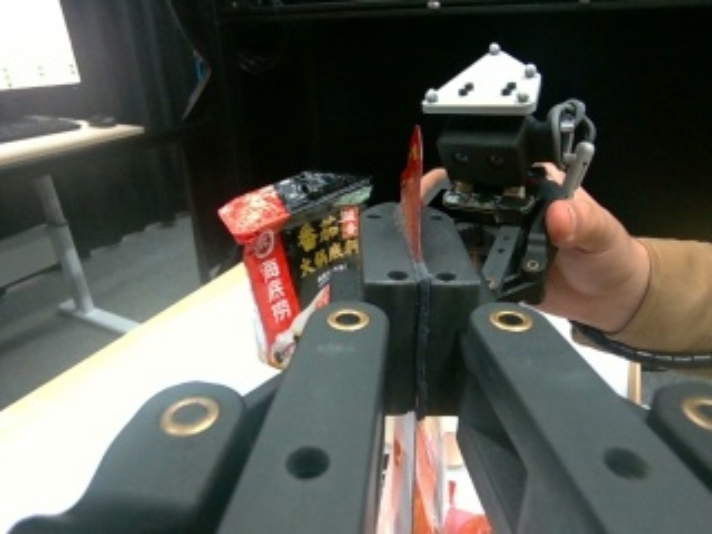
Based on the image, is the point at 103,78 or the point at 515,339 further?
the point at 103,78

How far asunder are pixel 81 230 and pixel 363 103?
1.71 metres

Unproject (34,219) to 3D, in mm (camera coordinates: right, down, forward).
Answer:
(-1358, -202, 2053)

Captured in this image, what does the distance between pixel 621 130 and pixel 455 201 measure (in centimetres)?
92.8

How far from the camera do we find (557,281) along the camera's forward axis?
0.32m

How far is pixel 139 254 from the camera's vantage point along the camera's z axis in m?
2.42

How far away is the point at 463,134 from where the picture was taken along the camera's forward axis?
0.823ft

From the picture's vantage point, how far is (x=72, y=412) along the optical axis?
1.570ft

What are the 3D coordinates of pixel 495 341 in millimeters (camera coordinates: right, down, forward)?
(21, 11, 71)

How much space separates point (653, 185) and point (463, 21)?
55.7 centimetres

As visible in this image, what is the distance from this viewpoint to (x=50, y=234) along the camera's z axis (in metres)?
1.70

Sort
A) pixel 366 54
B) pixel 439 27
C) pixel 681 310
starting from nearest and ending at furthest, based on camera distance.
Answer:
pixel 681 310
pixel 439 27
pixel 366 54

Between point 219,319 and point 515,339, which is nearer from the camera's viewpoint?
point 515,339

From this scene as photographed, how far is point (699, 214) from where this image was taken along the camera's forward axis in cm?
98.3

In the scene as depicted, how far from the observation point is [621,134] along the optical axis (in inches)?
39.42

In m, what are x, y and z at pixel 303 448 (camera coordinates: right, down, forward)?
(-0.006, 0.020, 0.053)

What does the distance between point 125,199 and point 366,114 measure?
172.0cm

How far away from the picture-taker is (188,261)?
2329 mm

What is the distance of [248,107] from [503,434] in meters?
1.60

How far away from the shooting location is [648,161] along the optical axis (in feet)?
3.26

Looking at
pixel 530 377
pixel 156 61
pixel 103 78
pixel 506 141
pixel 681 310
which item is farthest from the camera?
pixel 156 61

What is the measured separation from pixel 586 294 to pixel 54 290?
2325 millimetres

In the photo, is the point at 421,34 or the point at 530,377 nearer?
the point at 530,377
